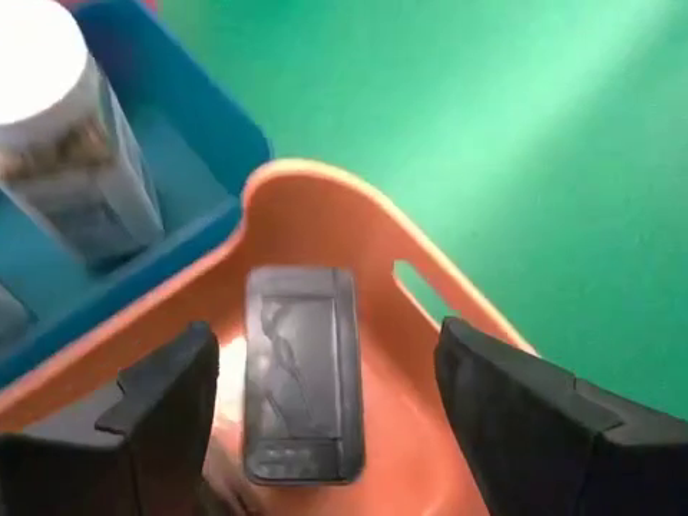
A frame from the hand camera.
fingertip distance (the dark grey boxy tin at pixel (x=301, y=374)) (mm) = 11
